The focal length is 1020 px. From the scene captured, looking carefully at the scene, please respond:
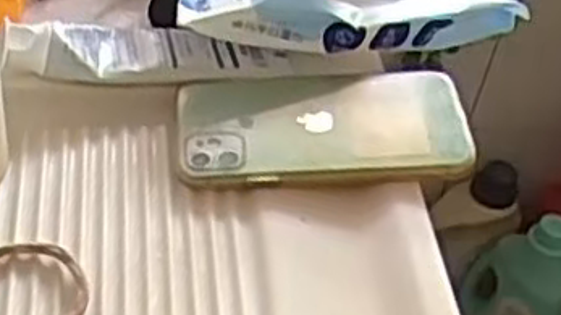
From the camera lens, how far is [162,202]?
0.503 metres

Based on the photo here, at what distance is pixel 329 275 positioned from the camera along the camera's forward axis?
48.2 cm

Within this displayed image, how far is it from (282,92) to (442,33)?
10.2 centimetres

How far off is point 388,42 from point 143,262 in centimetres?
20.3

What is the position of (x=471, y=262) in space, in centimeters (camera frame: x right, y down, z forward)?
(31.4, 17.4, 172.5)

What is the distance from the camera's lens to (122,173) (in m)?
0.516

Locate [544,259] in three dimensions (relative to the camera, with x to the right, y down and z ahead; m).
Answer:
(0.404, 0.157, 1.618)

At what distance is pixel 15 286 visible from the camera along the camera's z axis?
1.490ft

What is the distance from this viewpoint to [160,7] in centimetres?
58.6

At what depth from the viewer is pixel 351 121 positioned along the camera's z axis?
54.2 centimetres

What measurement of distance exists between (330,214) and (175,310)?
99mm

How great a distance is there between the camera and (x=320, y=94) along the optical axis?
580mm

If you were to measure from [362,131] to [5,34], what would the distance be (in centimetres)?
19.7

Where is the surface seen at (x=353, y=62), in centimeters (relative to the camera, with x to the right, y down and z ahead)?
(4.0, -5.4, 57.8)

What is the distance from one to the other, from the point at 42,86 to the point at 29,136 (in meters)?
0.029

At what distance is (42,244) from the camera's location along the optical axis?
470 mm

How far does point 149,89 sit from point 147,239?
107 millimetres

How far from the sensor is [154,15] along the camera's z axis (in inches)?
23.31
